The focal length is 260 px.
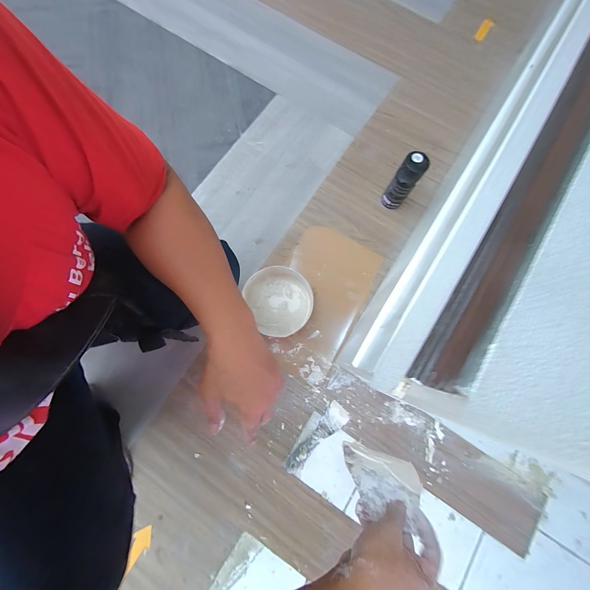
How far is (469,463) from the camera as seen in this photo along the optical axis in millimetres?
626

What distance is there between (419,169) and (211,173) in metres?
0.573

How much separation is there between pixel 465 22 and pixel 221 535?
1779mm

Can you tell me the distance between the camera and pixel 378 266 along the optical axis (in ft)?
2.385

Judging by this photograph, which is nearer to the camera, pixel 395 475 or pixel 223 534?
pixel 395 475

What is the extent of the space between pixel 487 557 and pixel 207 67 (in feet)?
5.181

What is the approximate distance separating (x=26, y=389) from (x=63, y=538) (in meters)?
0.225

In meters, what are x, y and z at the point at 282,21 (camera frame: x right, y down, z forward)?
(-0.043, -0.951, 0.891)

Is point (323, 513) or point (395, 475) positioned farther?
point (323, 513)

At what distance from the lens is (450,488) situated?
2.011 feet

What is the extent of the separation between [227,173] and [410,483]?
84.9cm

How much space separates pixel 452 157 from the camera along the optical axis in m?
0.817

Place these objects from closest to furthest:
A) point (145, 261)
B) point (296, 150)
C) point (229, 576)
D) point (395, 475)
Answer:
point (145, 261), point (395, 475), point (229, 576), point (296, 150)

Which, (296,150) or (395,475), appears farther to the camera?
(296,150)

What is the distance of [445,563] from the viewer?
1.926ft

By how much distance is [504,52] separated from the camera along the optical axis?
35.69 inches

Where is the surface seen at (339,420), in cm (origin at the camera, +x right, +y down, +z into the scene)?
(11.0, 31.4, 64.0)

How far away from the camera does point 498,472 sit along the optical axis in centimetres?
62.2

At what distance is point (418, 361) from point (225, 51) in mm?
1169

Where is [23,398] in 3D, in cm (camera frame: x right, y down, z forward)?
(-19.5, 7.4, 18.4)

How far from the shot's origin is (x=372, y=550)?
0.285m

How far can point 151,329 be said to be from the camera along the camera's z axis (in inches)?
14.92

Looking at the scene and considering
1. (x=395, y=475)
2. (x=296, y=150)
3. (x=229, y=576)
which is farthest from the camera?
(x=296, y=150)
